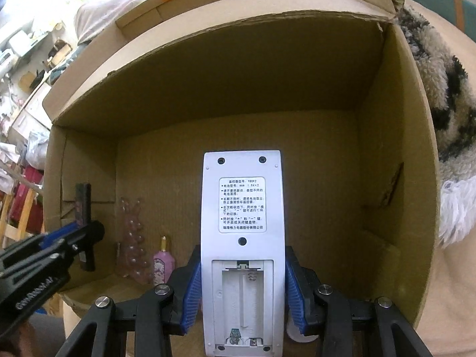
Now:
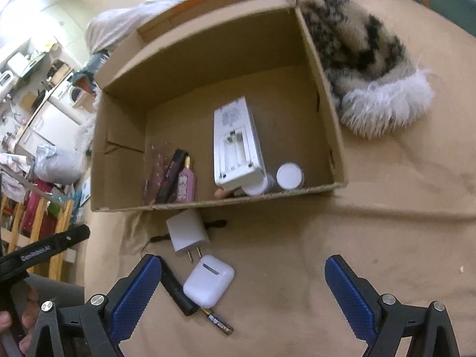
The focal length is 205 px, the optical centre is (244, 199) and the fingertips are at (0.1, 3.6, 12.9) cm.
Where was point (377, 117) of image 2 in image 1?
[443, 237]
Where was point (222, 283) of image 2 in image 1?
out of view
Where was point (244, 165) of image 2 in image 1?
[256, 344]
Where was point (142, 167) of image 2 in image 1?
[113, 223]
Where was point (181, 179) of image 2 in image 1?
[157, 265]
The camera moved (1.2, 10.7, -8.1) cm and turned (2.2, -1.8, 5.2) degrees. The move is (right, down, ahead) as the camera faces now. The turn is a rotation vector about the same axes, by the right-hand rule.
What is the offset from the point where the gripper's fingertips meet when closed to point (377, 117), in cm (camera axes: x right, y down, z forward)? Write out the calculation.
In image 1: (443, 237)
Lens distortion: too large to triangulate
Depth by eye ≈ 17.4 cm
Right of the camera ≈ 14.4 cm
Down from the camera ≈ -8.8 cm
From the fingertips = (right, down, depth) - fingertips = (14.4, -8.8, 17.4) - (0.1, 3.6, 12.9) = (14.3, -12.4, 4.5) cm
Between the fingers? no
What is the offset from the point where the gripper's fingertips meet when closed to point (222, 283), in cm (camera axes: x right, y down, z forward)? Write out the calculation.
In image 1: out of view, so can't triangulate
Depth by eye ≈ 18.1 cm
Right of the camera ≈ -2.1 cm
Down from the camera ≈ 7.9 cm
From the fingertips = (right, down, depth) - fingertips = (-2.1, 7.9, 18.1) - (0.1, 3.6, 12.9) = (-2.2, 4.3, 5.2) cm
Between the fingers? no
